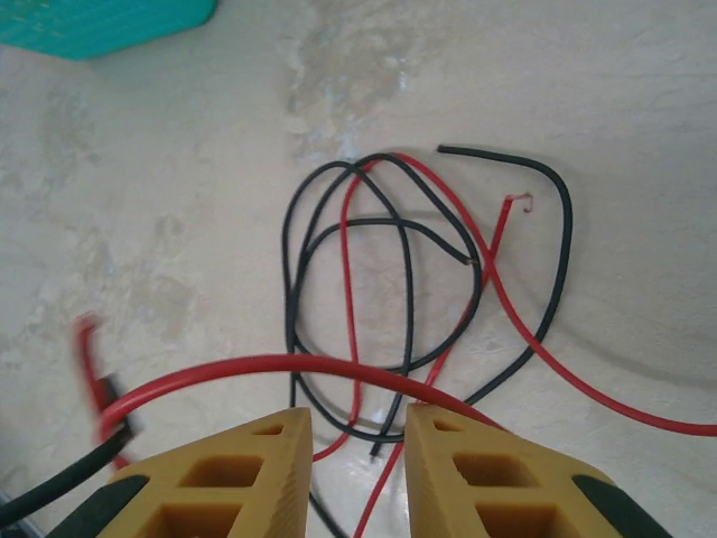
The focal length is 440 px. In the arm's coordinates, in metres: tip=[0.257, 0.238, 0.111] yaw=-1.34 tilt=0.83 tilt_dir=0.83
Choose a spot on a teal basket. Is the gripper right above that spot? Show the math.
Teal basket: at (65, 28)
Spot straight below the gripper: (489, 390)
Error right in the picture ≈ -0.274 m
Error up in the picture ≈ 0.242 m
Picture right, in the arm's axes = (cos(yaw), sin(yaw)) = (cos(-1.34), sin(-1.34)) = (0.229, -0.973)
Picture up, in the arm's axes = (-sin(yaw), cos(yaw)) = (0.973, 0.229)
Move = error right * picture right + error up * picture up = -0.274 * (0.229, -0.973) + 0.242 * (0.973, 0.229) = (0.173, 0.322) m
Goal = tip + move = (0.257, 0.238) + (0.173, 0.322) = (0.430, 0.560) m
Length of the move = sqrt(0.173^2 + 0.322^2) = 0.366 m
Lined up (within 0.02 m)? 0.366 >= 0.02, so no
